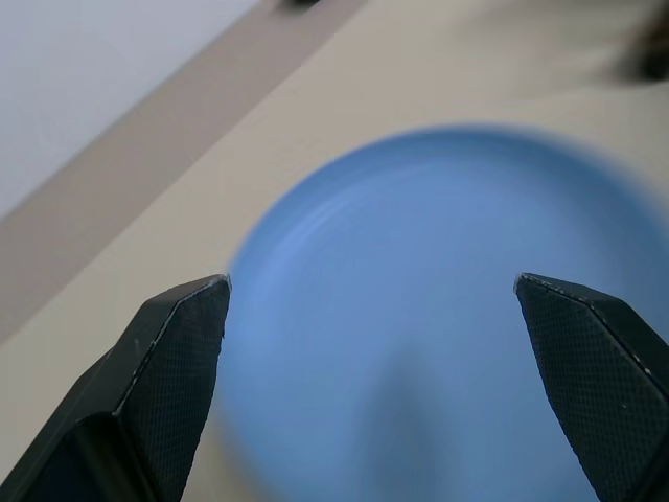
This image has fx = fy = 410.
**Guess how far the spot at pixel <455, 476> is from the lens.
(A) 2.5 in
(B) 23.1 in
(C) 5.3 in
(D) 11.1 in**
(C) 5.3 in

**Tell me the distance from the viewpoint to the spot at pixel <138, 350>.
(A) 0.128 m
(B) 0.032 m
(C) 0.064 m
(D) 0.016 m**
(C) 0.064 m

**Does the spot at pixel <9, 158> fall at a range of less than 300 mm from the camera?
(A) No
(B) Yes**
(A) No

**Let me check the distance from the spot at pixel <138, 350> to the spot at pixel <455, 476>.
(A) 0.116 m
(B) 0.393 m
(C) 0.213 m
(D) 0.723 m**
(A) 0.116 m

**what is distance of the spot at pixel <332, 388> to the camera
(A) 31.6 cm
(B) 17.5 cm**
(B) 17.5 cm

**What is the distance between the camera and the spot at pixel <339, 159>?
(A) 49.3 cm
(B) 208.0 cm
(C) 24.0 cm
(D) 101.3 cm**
(C) 24.0 cm

